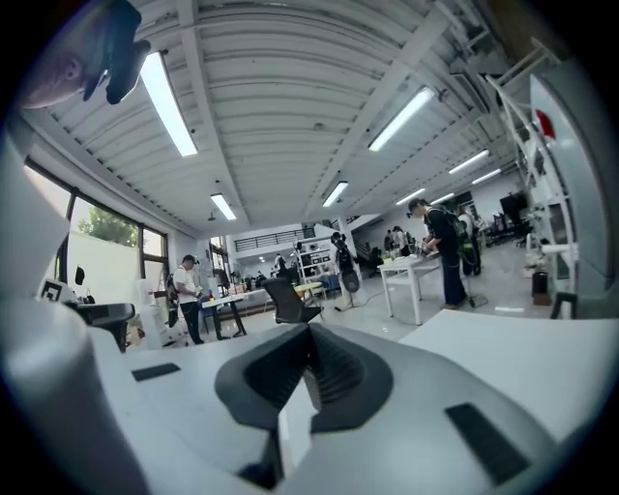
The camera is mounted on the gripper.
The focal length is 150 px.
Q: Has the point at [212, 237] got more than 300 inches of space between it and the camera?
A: no
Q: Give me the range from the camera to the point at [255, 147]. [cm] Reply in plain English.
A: The point at [255, 147] is at a depth of 191.7 centimetres.
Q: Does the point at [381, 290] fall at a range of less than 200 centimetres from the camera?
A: no
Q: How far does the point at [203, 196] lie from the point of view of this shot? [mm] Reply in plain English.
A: In this image, the depth of the point at [203, 196] is roughly 2680 millimetres.
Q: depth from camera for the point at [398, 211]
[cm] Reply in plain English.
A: The point at [398, 211] appears at a camera distance of 446.9 centimetres.
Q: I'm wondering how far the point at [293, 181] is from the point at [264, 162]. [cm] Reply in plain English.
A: In the real scene, the point at [264, 162] and the point at [293, 181] are separated by 92.9 centimetres, point to point.
